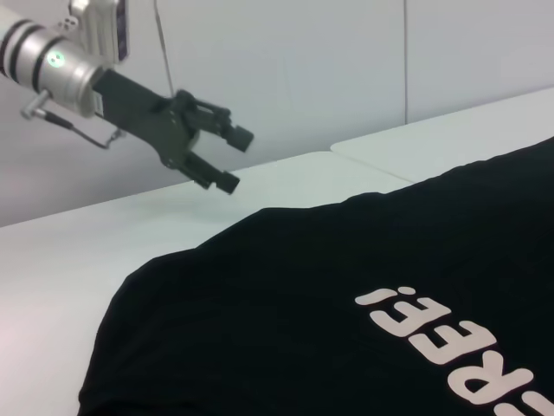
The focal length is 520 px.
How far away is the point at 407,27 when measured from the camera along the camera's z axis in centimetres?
87.5

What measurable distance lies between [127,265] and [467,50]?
2.344 ft

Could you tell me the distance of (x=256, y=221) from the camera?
568 mm

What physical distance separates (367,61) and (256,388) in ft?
2.179

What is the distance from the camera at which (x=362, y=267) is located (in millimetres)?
458

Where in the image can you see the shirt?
[303,313]

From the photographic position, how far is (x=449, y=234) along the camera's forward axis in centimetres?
49.9

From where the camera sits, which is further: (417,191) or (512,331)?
(417,191)

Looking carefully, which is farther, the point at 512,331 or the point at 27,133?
the point at 27,133

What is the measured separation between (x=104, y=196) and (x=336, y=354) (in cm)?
53.3

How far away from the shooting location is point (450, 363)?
0.332m

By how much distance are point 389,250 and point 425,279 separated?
0.192 ft

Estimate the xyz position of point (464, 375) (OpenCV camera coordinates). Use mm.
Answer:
(110, 101, 320)

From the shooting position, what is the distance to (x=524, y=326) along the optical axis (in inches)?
14.18

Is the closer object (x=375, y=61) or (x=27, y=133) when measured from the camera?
(x=27, y=133)

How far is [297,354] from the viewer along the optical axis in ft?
1.174

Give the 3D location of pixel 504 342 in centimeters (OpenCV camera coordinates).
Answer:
(14.5, 8.7, 34.6)

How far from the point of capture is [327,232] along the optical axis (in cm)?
52.8
